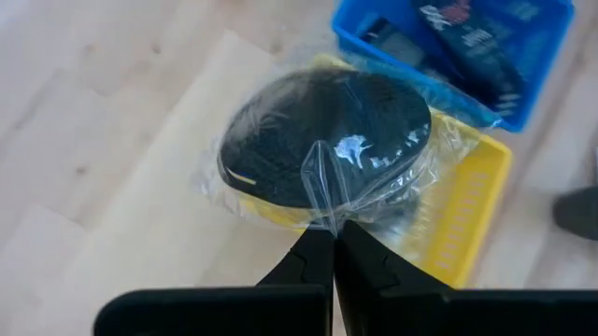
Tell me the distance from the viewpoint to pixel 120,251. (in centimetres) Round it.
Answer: 23
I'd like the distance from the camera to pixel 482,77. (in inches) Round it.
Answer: 9
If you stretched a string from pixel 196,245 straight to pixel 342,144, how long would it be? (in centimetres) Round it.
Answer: 17
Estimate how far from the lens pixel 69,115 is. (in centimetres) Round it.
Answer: 23
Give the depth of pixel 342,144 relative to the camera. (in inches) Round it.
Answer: 4
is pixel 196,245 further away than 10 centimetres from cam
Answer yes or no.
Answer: yes
